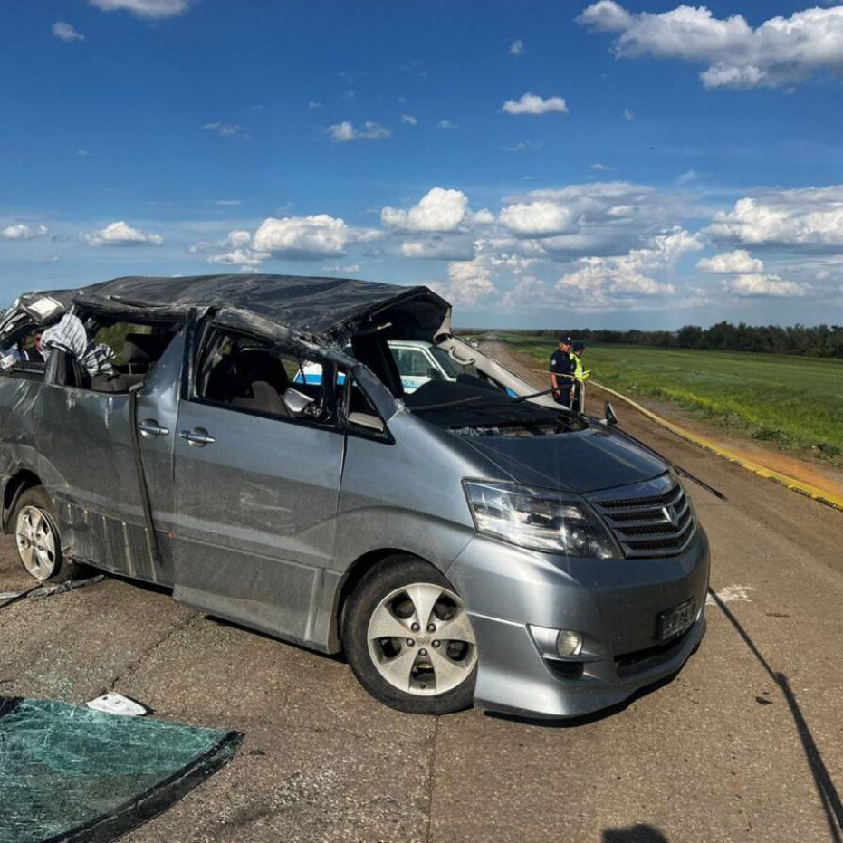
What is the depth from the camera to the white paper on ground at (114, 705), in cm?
427.3
